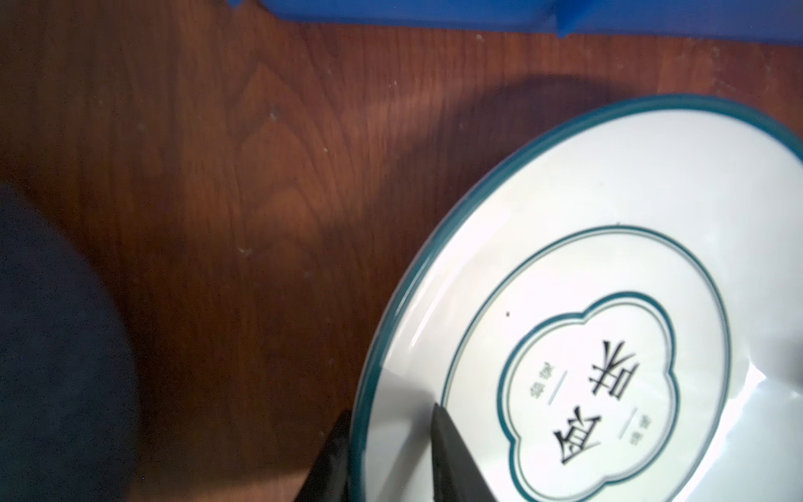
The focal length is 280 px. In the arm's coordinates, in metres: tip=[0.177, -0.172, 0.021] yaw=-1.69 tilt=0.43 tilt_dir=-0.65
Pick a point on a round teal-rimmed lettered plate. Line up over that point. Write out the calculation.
Round teal-rimmed lettered plate: at (592, 318)
Where the gripper would land: (392, 423)
Gap right in the picture ~ 0.080 m
Gap up in the picture ~ 0.028 m
Picture right, in the arm's axes = (cos(yaw), sin(yaw)) = (cos(-1.69), sin(-1.69)) = (-0.119, -0.993)
Picture up, in the arm's axes = (-sin(yaw), cos(yaw)) = (0.993, -0.119)
Move = gap right * picture right + gap up * picture up = 0.080 * (-0.119, -0.993) + 0.028 * (0.993, -0.119) = (0.018, -0.083) m
Goal = tip + move = (0.177, -0.172) + (0.018, -0.083) = (0.195, -0.255) m
Distance to move = sqrt(0.018**2 + (-0.083)**2) = 0.085 m
Lined up before moving (within 0.02 m)? 0.085 >= 0.02, so no
